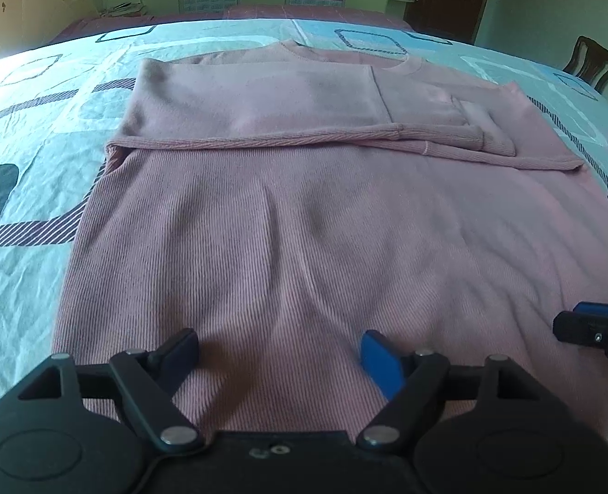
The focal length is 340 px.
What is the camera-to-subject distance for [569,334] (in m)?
0.15

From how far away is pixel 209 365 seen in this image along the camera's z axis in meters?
0.14

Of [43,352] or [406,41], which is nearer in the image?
[43,352]

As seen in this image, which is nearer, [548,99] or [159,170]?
[159,170]

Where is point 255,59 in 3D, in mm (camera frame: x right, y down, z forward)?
(-55, -227, 367)

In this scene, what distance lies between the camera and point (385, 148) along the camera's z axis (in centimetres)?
26.3

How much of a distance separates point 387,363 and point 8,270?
8.65 inches

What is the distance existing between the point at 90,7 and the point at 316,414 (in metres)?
2.50

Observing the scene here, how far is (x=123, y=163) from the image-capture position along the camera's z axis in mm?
218

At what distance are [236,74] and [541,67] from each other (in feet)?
2.47

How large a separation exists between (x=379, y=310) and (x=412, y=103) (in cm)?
23.7

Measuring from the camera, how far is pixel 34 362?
0.412 feet

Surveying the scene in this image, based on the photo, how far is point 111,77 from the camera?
333 mm

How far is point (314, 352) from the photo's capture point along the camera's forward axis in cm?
15.0

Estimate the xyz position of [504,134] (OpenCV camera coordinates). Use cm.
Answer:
(21.1, -11.7, 30.1)

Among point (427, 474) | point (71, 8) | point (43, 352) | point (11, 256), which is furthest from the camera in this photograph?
point (71, 8)

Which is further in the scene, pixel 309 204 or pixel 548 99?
pixel 548 99

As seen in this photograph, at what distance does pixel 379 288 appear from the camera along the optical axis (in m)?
0.17

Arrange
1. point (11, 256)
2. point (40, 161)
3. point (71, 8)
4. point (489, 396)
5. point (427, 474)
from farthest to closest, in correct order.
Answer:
point (71, 8), point (40, 161), point (11, 256), point (489, 396), point (427, 474)

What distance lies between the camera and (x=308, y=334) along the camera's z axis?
15.6cm

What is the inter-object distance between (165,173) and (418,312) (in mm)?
182

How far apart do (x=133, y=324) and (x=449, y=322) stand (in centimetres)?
15.7

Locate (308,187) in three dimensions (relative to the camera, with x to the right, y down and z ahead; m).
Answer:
(0.003, -0.038, 0.220)
